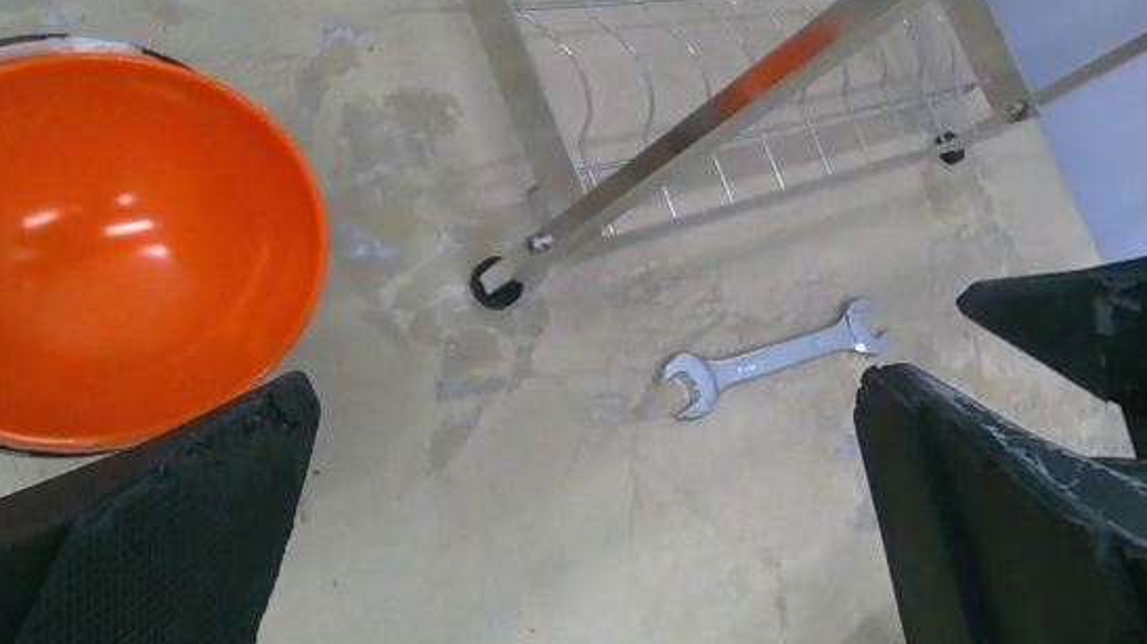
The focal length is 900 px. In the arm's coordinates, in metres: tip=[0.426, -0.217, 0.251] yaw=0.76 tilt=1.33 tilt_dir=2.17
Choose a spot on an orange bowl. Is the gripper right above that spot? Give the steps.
Orange bowl: at (76, 212)
Going straight down, the gripper lands at: (280, 541)
Gap right in the picture ≈ -0.087 m
Gap up in the picture ≈ 0.073 m
Picture right, in the arm's axes = (cos(yaw), sin(yaw)) = (cos(0.76), sin(0.76)) = (0.725, 0.689)
Picture up, in the arm's axes = (-sin(yaw), cos(yaw)) = (-0.689, 0.725)
Move = gap right × picture right + gap up × picture up = -0.087 × (0.725, 0.689) + 0.073 × (-0.689, 0.725) = (-0.113, -0.007) m
New position = tip + move = (0.426, -0.217) + (-0.113, -0.007) = (0.313, -0.224) m
Length of the move = √((-0.113)² + (-0.007)²) = 0.113 m
Lined up (within 0.02 m)? 0.113 ≥ 0.02, so no
